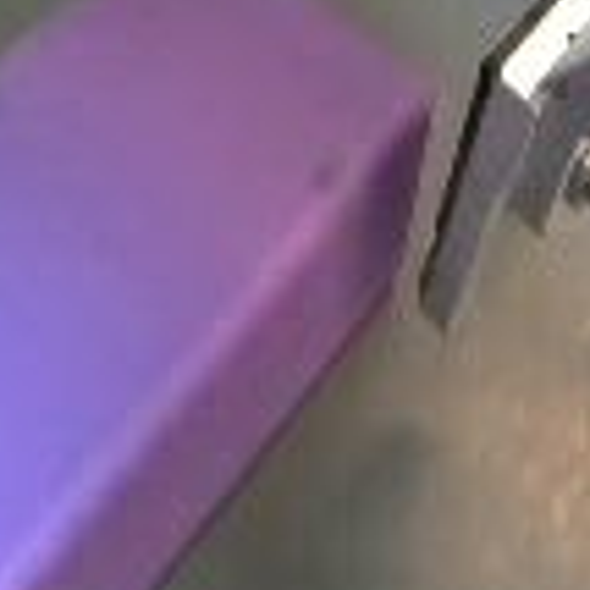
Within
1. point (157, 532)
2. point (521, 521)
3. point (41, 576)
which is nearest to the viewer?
point (41, 576)

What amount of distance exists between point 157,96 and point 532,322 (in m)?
0.077

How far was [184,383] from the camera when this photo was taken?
11.4 cm

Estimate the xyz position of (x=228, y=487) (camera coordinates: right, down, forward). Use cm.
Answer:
(-1.1, 2.4, 14.2)

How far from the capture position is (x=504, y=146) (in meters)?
0.123

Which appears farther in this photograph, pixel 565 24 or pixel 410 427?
pixel 410 427

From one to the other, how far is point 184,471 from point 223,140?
0.038m

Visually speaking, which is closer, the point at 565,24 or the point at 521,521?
the point at 565,24

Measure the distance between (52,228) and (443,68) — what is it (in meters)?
0.104

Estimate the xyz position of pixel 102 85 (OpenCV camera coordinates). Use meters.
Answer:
(-0.031, -0.025, 0.136)

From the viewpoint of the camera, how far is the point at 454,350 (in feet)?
0.531

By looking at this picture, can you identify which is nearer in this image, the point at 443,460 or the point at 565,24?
the point at 565,24

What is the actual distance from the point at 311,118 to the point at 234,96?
1.3 centimetres

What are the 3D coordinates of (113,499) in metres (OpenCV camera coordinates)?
(-0.023, 0.019, 0.109)

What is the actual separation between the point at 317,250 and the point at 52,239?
39 millimetres

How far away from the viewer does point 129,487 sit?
11.1cm

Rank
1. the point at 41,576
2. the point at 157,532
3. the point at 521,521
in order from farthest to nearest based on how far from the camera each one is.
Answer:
the point at 521,521 → the point at 157,532 → the point at 41,576

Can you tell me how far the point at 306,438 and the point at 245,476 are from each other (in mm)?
12

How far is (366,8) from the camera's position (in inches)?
8.01

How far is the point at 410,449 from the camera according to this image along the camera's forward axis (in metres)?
0.152

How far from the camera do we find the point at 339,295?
14.3cm

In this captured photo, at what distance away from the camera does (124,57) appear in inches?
5.48

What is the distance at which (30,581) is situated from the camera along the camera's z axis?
0.334 feet
